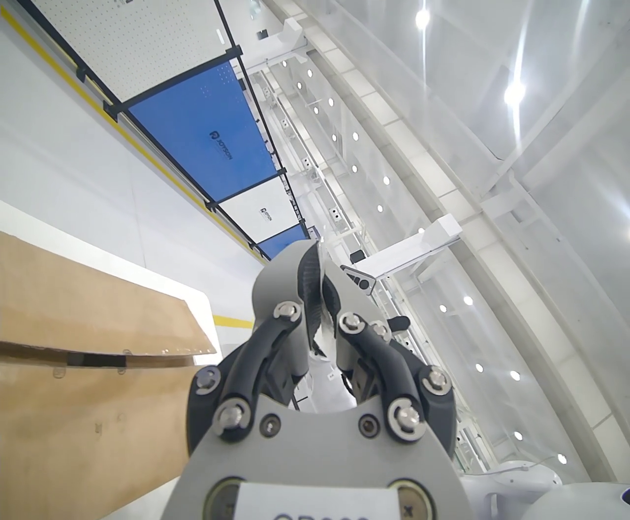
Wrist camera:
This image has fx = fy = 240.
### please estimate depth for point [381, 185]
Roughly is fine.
That's 6.5 m.

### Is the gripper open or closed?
The gripper is closed.

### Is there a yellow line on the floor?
Yes, there is.

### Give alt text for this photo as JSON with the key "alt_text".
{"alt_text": "Wrist-camera view of a grey and black robot gripper in a bright white indoor space, with brown cardboard at left and blue and white panels behind."}

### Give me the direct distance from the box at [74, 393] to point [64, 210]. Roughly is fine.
I get 1.4 m.

